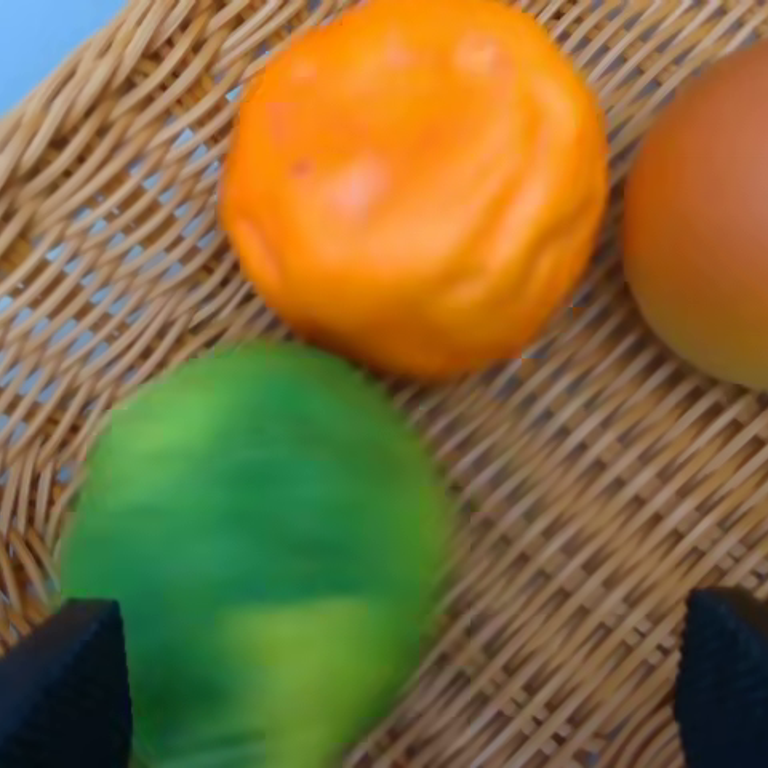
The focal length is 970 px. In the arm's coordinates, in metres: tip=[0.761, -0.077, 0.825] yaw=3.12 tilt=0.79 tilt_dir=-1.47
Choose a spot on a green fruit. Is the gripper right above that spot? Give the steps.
Green fruit: at (256, 552)
Where the gripper would land: (416, 643)
Offset right in the picture ≈ -0.020 m
Offset up in the picture ≈ 0.011 m
Picture right, in the arm's axes = (cos(yaw), sin(yaw)) = (cos(3.12), sin(3.12)) = (-1.000, 0.022)
Picture up, in the arm's axes = (-sin(yaw), cos(yaw)) = (-0.022, -1.000)
Move = offset right * picture right + offset up * picture up = -0.020 * (-1.000, 0.022) + 0.011 * (-0.022, -1.000) = (0.020, -0.011) m
Goal = tip + move = (0.761, -0.077) + (0.020, -0.011) = (0.781, -0.088) m
Distance to move = sqrt(0.020^2 + (-0.011)^2) = 0.023 m
Lined up (within 0.02 m)? 0.023 >= 0.02, so no
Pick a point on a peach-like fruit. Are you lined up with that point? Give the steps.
Peach-like fruit: at (760, 218)
Where the gripper would land: (416, 643)
Offset right in the picture ≈ 0.057 m
Offset up in the picture ≈ 0.062 m
Picture right, in the arm's axes = (cos(yaw), sin(yaw)) = (cos(3.12), sin(3.12)) = (-1.000, 0.022)
Picture up, in the arm's axes = (-sin(yaw), cos(yaw)) = (-0.022, -1.000)
Move = offset right * picture right + offset up * picture up = 0.057 * (-1.000, 0.022) + 0.062 * (-0.022, -1.000) = (-0.058, -0.061) m
Goal = tip + move = (0.761, -0.077) + (-0.058, -0.061) = (0.703, -0.138) m
Distance to move = sqrt((-0.058)^2 + (-0.061)^2) = 0.084 m
Lined up (within 0.02 m)? 0.084 >= 0.02, so no
